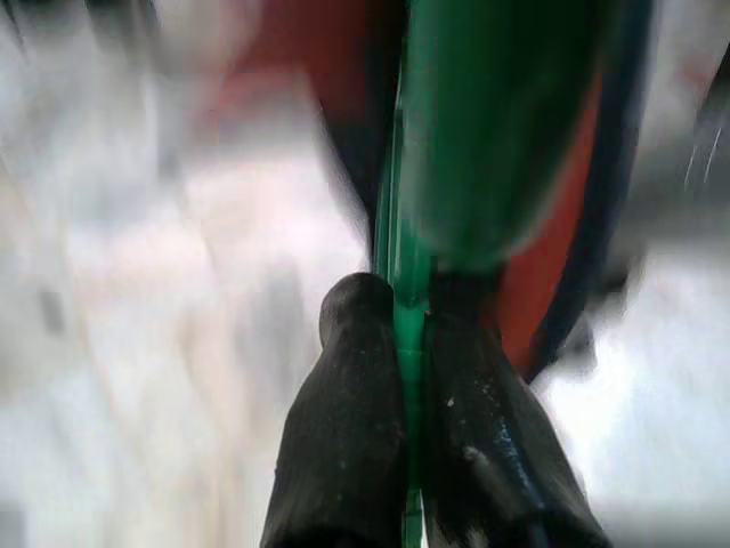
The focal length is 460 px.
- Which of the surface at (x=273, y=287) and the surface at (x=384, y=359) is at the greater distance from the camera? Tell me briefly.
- The surface at (x=273, y=287), it's more distant.
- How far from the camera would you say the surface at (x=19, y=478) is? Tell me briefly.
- The camera is 786 millimeters from the surface at (x=19, y=478).
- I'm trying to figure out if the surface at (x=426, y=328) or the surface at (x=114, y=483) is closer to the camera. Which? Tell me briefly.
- That would be the surface at (x=426, y=328).
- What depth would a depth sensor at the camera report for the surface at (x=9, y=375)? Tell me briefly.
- Close to 826 millimeters.
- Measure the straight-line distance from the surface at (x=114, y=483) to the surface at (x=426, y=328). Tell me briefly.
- I get 892 millimeters.
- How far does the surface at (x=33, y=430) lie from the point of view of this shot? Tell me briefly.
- Maybe 801 millimeters.
